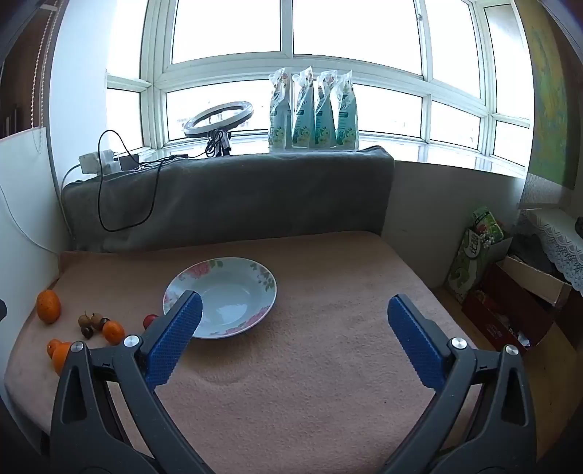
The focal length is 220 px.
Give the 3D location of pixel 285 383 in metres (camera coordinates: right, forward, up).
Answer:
(-0.009, 0.212, -0.174)

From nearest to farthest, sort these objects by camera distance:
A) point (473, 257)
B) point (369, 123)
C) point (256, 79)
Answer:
point (473, 257), point (256, 79), point (369, 123)

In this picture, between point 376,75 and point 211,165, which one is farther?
point 376,75

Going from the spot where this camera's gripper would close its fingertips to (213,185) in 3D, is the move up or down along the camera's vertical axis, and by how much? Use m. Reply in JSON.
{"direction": "up", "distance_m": 0.121}

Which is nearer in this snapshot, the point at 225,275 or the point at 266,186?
the point at 225,275

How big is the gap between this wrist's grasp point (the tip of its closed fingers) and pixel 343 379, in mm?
170

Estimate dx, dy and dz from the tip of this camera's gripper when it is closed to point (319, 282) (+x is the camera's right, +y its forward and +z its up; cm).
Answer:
(4.3, 24.5, -5.2)

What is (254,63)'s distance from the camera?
873 millimetres

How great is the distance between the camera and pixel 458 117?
3.741 ft

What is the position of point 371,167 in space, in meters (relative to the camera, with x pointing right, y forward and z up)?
(0.162, 0.434, 0.131)

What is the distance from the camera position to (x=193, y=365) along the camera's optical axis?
0.740 ft

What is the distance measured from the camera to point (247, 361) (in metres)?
0.239

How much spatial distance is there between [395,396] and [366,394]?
0.036 metres

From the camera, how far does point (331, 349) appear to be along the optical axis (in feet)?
0.831

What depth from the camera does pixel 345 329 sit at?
281 mm

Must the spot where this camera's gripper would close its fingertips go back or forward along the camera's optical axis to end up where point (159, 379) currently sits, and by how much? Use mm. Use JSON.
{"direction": "back", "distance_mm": 70}

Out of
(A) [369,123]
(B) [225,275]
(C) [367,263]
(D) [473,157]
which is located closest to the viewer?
(B) [225,275]

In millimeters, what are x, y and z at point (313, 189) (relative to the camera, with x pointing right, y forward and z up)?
(41, 441, 82)

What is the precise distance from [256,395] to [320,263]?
0.267m

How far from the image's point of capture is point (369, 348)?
25.1 centimetres

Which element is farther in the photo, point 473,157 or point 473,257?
point 473,157

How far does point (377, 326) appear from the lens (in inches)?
11.02

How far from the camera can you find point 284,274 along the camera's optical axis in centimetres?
39.3

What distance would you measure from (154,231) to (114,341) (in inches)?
9.60

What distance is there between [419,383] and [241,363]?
0.221 metres

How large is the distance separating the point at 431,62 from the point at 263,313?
64.53 inches

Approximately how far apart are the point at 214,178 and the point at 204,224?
9.3cm
